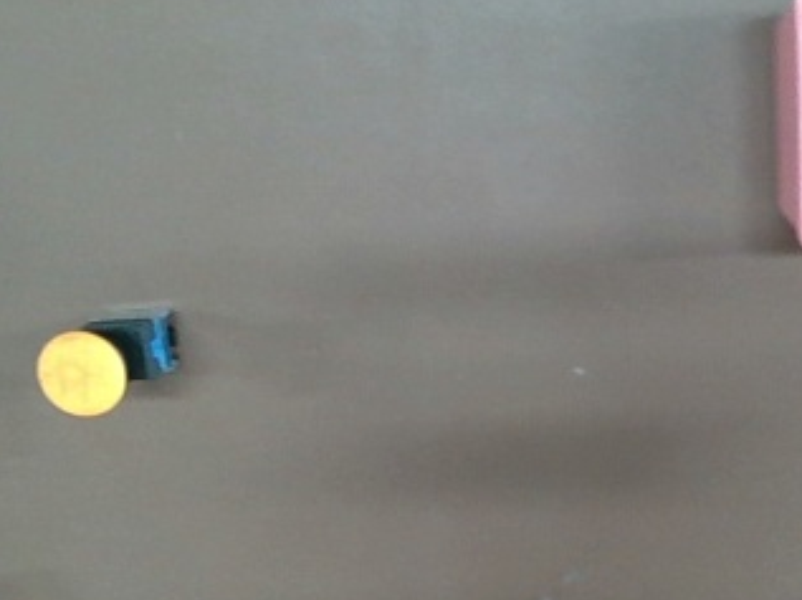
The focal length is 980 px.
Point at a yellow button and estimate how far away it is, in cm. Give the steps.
Position in the image: (82, 373)
Edges: (39, 374), (125, 374)
Size in the image = 125 - 39 = 86 px
Physical size ~ 3.8 cm
Distance = focal length * physical size / size in the image = 980 * 3.8 / 86 = 43.3 cm
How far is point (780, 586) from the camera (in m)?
0.528
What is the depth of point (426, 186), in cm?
48.1
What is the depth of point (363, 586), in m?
0.541
